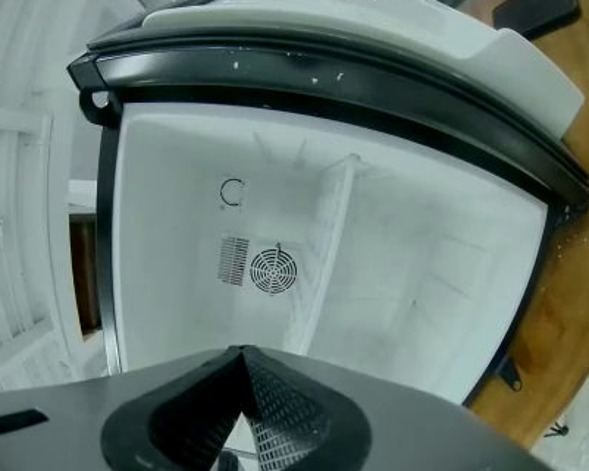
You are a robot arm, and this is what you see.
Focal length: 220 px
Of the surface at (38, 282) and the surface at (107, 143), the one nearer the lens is the surface at (107, 143).
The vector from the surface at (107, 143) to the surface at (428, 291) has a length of 17.9 inches.
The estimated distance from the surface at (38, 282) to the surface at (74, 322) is 18.6 inches.
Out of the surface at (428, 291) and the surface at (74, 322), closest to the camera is the surface at (428, 291).
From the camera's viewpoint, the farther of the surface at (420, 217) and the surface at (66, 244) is the surface at (66, 244).
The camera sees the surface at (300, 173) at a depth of 13.6 inches.
